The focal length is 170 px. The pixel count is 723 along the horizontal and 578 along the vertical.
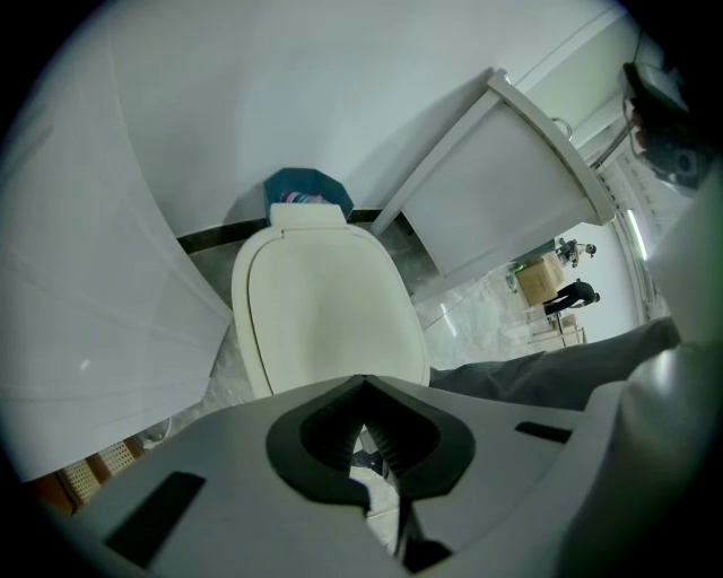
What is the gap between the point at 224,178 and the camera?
30.7 centimetres

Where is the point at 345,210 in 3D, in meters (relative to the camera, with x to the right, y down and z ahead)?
(-0.043, -0.220, 0.453)

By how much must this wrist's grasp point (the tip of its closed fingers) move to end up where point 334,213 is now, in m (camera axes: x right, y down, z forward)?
(-0.046, -0.163, 0.127)

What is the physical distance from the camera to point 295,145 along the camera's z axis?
327 millimetres

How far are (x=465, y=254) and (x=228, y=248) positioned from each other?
84.5 centimetres

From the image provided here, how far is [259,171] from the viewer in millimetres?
345

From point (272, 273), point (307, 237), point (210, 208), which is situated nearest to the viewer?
point (272, 273)

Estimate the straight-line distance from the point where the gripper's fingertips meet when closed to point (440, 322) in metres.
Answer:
0.889

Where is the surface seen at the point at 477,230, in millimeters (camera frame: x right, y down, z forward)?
(394, -195, 494)

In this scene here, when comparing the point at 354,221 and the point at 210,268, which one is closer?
the point at 210,268

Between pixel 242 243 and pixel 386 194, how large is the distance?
621 millimetres

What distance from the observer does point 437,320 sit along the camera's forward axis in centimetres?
87.4

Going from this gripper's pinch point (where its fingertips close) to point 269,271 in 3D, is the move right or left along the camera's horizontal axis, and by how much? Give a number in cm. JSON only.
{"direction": "left", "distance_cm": 10.5}

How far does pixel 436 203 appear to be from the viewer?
1.890 feet

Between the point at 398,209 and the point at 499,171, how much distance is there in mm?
421

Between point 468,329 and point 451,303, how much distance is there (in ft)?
0.721

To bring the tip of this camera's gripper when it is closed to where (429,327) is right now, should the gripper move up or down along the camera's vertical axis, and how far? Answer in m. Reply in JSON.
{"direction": "down", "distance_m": 0.151}

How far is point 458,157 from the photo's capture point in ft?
1.465

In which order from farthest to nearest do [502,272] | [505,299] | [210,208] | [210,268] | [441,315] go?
[502,272]
[505,299]
[441,315]
[210,268]
[210,208]

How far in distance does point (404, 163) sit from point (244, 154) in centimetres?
52.5

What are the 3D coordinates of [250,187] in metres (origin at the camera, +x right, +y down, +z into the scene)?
(-0.298, -0.273, 0.375)

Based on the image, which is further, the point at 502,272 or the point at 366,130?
the point at 502,272

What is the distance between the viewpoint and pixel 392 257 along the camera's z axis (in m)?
0.852

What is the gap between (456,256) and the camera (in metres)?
0.583

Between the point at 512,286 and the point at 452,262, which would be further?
the point at 512,286

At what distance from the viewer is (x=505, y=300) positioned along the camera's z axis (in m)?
1.375

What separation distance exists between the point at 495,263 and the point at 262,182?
737 millimetres
